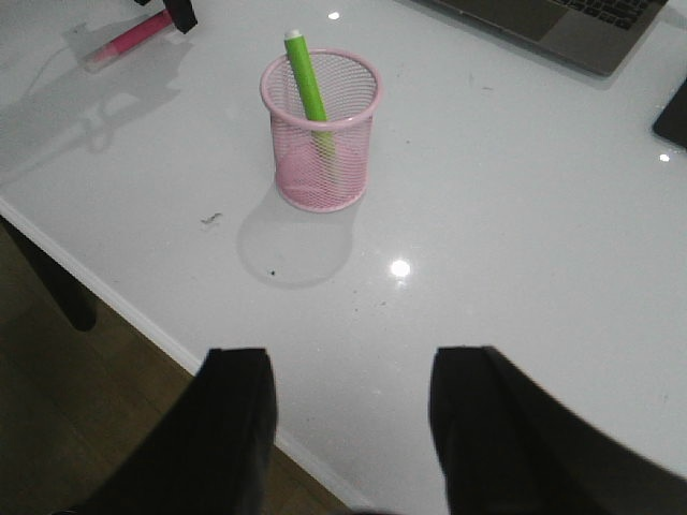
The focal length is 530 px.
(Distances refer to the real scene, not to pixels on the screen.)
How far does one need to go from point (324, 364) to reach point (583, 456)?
0.998 feet

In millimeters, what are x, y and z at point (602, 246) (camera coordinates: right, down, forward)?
(216, 1, 439)

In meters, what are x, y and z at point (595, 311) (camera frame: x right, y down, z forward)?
(0.193, 0.051, 0.403)

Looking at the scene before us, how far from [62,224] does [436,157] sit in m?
0.33

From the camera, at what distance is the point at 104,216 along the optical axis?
0.44 meters

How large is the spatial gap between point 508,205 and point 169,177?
0.977ft

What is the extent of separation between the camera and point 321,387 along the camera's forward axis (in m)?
0.36

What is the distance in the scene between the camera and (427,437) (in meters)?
0.35

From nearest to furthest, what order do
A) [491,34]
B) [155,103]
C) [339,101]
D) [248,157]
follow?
[339,101]
[248,157]
[155,103]
[491,34]

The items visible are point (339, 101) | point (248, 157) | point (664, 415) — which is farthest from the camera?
point (248, 157)

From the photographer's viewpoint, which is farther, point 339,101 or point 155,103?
point 155,103

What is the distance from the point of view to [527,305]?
40.5cm

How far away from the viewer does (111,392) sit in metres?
1.17

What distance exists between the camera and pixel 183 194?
45.5 cm

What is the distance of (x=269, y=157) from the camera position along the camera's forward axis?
48.4 cm

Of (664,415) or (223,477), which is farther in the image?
(664,415)

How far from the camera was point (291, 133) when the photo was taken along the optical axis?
38.0cm

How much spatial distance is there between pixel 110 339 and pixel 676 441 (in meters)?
1.17

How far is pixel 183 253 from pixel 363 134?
0.558ft

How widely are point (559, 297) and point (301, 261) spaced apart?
0.665 ft

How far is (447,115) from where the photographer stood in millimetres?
524

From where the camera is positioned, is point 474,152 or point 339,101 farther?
point 474,152

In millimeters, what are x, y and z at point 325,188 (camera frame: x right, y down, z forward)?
(-12, -46, 425)
